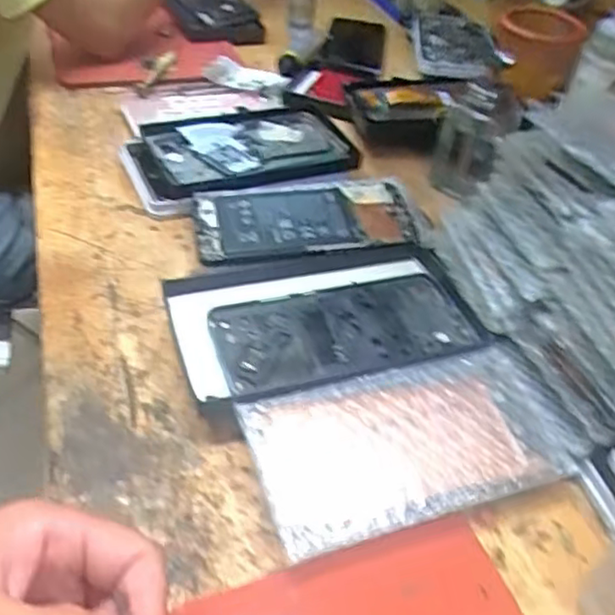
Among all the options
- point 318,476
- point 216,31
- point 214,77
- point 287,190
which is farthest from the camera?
point 216,31

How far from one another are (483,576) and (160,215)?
348 millimetres

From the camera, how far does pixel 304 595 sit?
30.0 centimetres

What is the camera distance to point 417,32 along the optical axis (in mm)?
751

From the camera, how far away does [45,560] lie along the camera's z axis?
0.23m

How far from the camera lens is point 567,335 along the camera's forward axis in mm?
368

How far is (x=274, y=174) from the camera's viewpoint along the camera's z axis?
0.53 meters

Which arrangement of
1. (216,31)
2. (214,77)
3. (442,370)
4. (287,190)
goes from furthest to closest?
(216,31) > (214,77) > (287,190) > (442,370)

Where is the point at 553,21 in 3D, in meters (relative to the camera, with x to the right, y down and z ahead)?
(0.245, -0.284, 0.638)

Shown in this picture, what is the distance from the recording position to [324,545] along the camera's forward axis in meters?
0.31

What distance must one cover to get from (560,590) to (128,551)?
21.8 centimetres

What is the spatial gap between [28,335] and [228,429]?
0.93 m

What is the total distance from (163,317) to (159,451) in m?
0.11

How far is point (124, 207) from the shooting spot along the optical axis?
1.687ft

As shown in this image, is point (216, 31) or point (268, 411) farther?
point (216, 31)

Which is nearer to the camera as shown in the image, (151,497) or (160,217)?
(151,497)

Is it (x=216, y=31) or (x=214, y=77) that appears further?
(x=216, y=31)

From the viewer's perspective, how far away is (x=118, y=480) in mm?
341

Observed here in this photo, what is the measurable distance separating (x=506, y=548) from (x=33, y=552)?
0.23 meters

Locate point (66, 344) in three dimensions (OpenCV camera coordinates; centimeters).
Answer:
(-15.2, 2.3, 40.4)

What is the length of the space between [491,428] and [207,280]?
20.3 centimetres

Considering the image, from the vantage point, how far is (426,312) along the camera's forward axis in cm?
42.7

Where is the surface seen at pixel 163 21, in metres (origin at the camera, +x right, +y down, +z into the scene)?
(-0.163, -0.323, 0.725)
